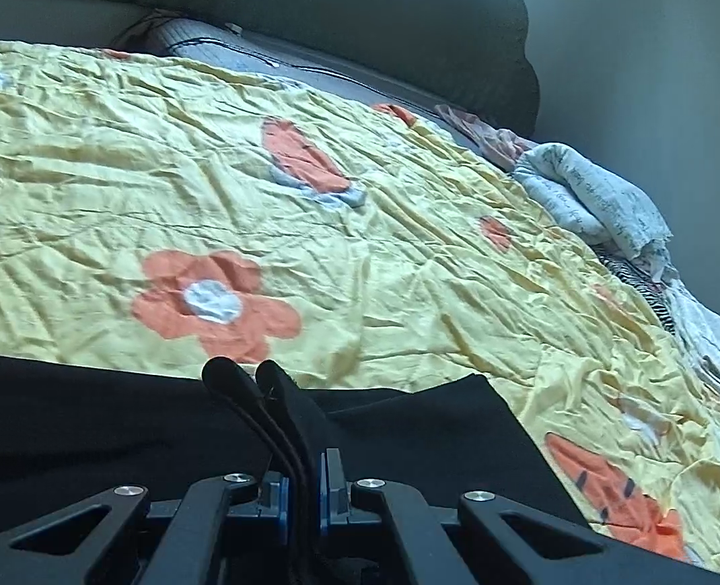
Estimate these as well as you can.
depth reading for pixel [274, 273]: 32.5 centimetres
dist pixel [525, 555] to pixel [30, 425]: 17.1 centimetres
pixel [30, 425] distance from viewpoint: 15.3 centimetres
